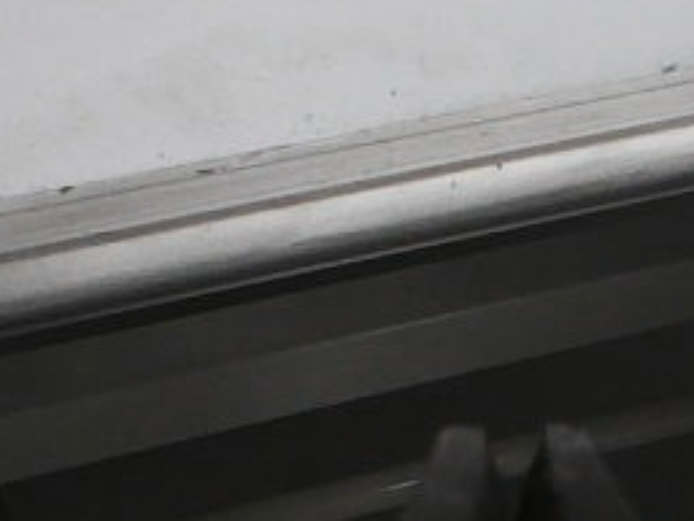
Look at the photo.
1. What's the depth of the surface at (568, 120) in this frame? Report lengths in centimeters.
23.8 cm
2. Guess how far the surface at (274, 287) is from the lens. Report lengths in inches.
9.5 in
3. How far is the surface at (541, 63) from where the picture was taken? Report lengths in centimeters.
24.0 cm
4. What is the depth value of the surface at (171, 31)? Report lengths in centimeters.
23.6 cm
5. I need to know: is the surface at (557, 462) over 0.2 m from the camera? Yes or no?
no
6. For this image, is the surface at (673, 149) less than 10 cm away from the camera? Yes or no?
no
